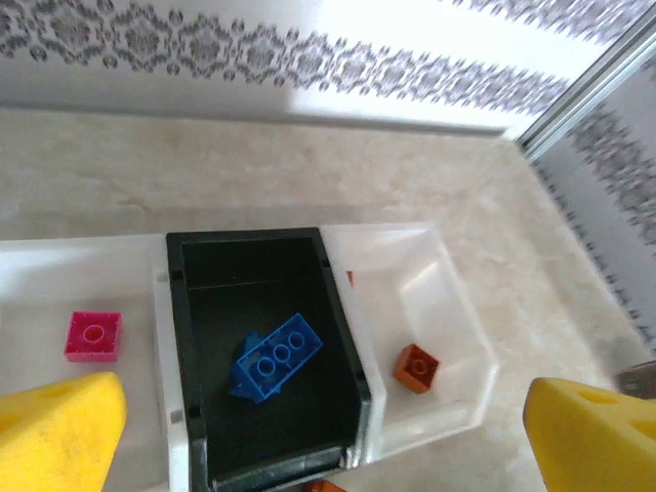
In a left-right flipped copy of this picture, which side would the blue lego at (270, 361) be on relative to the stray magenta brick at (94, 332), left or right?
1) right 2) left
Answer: 2) left
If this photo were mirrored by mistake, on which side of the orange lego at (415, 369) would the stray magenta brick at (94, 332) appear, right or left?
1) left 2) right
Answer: 2) right
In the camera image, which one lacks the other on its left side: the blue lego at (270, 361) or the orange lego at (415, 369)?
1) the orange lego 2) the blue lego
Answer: 2) the blue lego
